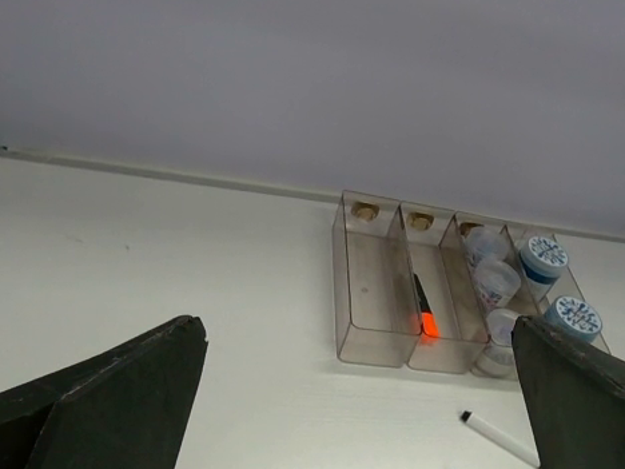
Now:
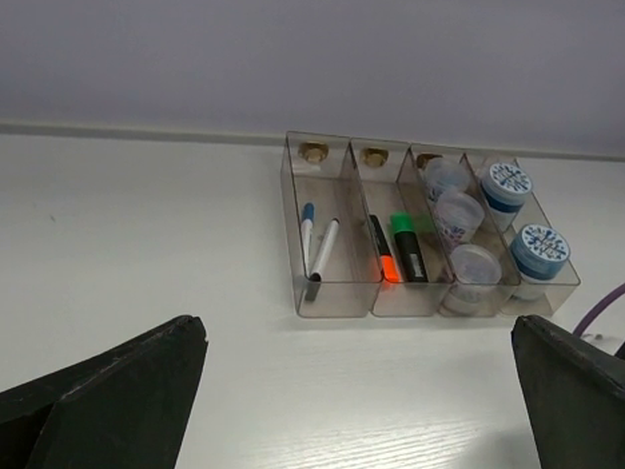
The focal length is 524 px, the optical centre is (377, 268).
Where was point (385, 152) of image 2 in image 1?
[430, 218]
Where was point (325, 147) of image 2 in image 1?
[376, 208]
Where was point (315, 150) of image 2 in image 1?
[367, 209]
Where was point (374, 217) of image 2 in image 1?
[416, 275]
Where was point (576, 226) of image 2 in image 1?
[609, 303]
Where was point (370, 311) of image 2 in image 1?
[406, 363]
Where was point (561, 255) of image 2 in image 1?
[593, 328]
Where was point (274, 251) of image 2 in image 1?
[321, 298]
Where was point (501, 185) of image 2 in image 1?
[539, 257]
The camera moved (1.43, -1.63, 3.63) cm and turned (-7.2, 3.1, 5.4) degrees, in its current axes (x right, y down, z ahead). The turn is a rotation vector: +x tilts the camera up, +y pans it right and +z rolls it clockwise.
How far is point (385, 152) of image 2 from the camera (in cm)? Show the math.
In image 1: (430, 218)
Lens distortion: small
With the camera's turn undone = (430, 218) rotated by (7.2, -3.1, -5.4) degrees = (394, 147)
Shift in x = 394 − 385 = 9 px, too small to triangulate
Depth by eye ≈ 67.9 cm
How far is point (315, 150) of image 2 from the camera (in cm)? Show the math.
In image 1: (367, 209)
Lens distortion: small
With the camera's turn undone = (367, 209) rotated by (7.2, -3.1, -5.4) degrees = (329, 143)
Shift in x = 329 − 315 = 14 px
Pixels from centre = 329 − 377 = -48 px
Depth = (focal length × move right − pixels from centre × move ahead) ÷ shift = (524 × 1.43 − (-48) × 3.63) ÷ 14 = (749.32 − (-174.24)) ÷ 14 = 923.56 ÷ 14 = 66.0 cm
